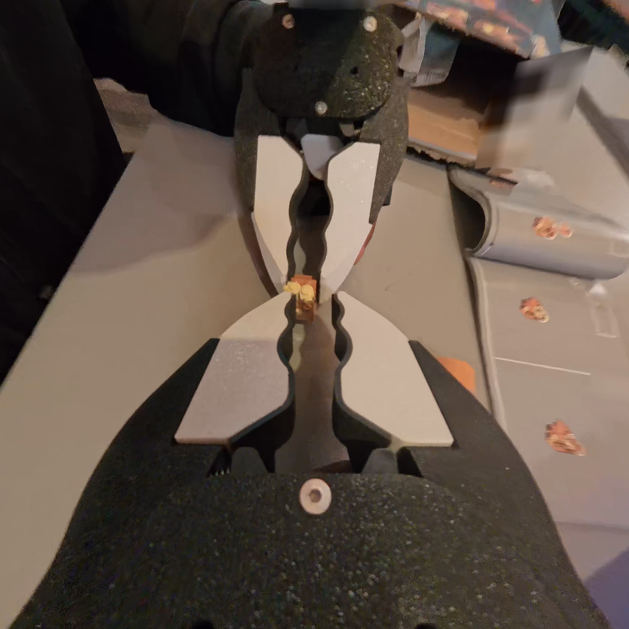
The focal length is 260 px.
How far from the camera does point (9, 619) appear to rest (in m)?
0.109

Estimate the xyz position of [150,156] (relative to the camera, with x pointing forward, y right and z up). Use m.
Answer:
(0.236, -0.146, 0.141)

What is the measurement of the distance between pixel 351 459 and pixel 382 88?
0.655ft

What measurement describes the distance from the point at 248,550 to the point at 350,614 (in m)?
0.017

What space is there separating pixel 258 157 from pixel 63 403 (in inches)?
6.85

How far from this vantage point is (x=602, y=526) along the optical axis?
0.160 metres

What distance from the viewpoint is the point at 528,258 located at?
0.727 ft

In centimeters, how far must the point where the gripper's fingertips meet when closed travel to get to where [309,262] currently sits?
7.5

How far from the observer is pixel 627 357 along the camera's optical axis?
21.5 centimetres

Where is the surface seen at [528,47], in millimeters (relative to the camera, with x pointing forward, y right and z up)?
(277, 225, 281)

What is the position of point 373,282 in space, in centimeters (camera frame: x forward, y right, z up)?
(21.3, 4.7, 2.6)

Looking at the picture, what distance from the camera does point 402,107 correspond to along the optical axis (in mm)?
137

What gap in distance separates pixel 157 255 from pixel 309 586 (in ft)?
0.690

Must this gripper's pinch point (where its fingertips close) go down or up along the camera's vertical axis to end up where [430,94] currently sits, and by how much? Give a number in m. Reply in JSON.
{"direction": "up", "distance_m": 0.290}

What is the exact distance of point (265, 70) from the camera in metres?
0.137

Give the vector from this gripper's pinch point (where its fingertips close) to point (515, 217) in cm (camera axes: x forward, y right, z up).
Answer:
(7.1, 16.4, 6.9)

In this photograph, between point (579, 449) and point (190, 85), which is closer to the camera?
point (579, 449)

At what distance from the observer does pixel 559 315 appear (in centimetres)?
21.8

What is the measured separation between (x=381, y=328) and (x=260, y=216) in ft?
0.327

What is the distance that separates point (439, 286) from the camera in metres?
0.221

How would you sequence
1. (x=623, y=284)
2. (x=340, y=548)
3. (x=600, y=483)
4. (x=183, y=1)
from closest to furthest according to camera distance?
(x=340, y=548)
(x=600, y=483)
(x=183, y=1)
(x=623, y=284)

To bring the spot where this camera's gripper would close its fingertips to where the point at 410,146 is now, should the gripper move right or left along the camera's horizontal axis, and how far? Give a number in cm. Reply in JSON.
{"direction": "right", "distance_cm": 10.3}

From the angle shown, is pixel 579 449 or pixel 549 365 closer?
pixel 579 449

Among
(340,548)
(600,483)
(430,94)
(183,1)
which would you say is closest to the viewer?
(340,548)

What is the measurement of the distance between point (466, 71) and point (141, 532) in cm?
59.5

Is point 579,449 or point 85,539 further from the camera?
point 579,449

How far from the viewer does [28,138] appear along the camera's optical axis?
0.502 feet
